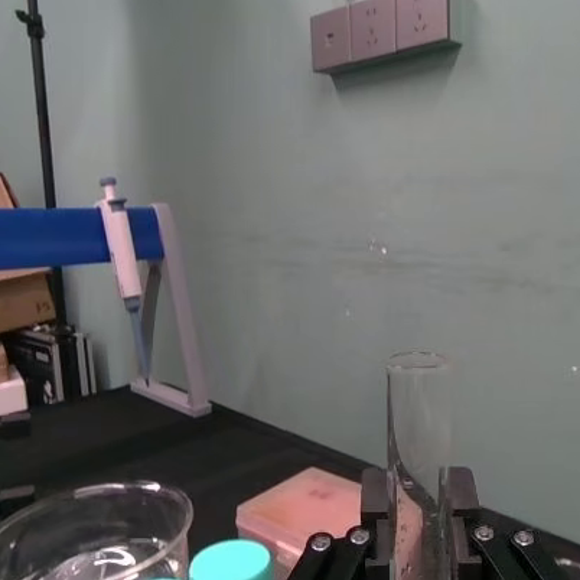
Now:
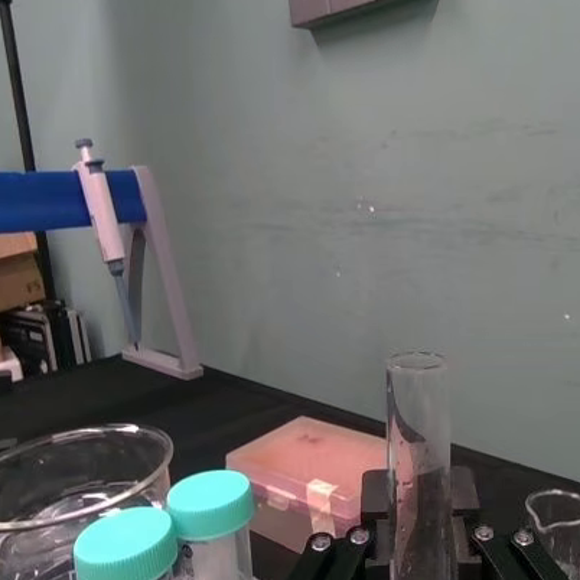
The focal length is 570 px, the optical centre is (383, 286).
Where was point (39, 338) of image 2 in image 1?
[45, 359]
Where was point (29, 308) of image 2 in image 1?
[37, 328]
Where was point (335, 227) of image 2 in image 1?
[346, 266]
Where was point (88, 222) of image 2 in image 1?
[107, 259]
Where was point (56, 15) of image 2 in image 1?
[83, 46]
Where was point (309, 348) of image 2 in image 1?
[315, 384]
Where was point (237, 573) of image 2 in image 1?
out of view
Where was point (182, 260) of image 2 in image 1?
[192, 289]
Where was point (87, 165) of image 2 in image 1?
[109, 203]
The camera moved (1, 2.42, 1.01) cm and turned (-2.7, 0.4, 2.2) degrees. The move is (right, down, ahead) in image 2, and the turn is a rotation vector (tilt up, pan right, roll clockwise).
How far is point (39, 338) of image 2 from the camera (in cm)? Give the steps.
In image 1: (45, 359)
Lens distortion: small
With the camera's turn undone = (45, 359) rotated by (2.7, -0.4, -2.2) degrees = (44, 345)
Parallax in y = 345 - 338 = 7 px, too small to triangulate
Depth: about 160.6 cm
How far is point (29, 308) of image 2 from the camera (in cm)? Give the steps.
In image 1: (37, 328)
Lens distortion: small
With the camera's turn undone = (37, 328) rotated by (2.7, -0.4, -2.2) degrees = (34, 315)
Parallax in y = 315 - 308 = 7 px, too small to triangulate
Depth: about 170.5 cm
